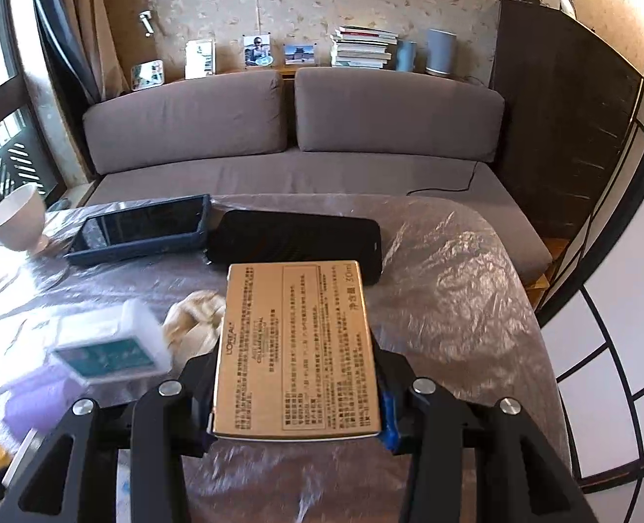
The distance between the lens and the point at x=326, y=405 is 8 centimeters.
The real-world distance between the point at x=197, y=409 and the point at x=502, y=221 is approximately 112 centimeters.
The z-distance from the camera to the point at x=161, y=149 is 108 centimeters.
